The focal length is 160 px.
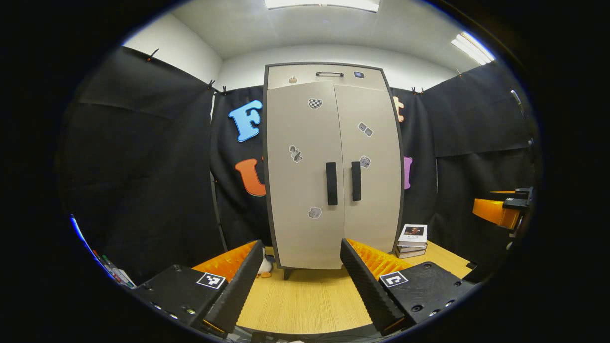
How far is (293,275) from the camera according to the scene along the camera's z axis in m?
0.586

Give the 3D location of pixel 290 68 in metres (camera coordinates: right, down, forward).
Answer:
(-0.058, -0.470, 0.512)

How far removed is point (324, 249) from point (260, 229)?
27.05 inches

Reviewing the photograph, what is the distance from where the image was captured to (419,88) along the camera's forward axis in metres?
1.017

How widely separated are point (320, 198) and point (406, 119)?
1.107m

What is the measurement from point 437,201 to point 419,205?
20.4 centimetres

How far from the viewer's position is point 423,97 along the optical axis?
0.977 meters

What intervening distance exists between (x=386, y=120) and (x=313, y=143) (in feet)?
0.927

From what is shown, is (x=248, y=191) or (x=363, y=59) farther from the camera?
(x=363, y=59)

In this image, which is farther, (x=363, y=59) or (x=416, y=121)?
(x=363, y=59)

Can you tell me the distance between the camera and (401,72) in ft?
4.255

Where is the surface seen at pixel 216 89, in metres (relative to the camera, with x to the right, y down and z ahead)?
(-0.663, -0.693, 0.913)

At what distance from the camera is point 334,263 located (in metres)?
0.478

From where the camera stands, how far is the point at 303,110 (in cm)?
46.2

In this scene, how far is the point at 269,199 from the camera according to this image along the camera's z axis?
0.492 meters

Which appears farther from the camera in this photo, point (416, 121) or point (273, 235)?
point (416, 121)

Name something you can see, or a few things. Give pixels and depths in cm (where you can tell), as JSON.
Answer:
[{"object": "shoe cabinet", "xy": [333, 165], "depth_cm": 45.9}, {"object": "tabletop", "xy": [312, 300]}]

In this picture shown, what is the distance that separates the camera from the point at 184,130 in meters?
0.687
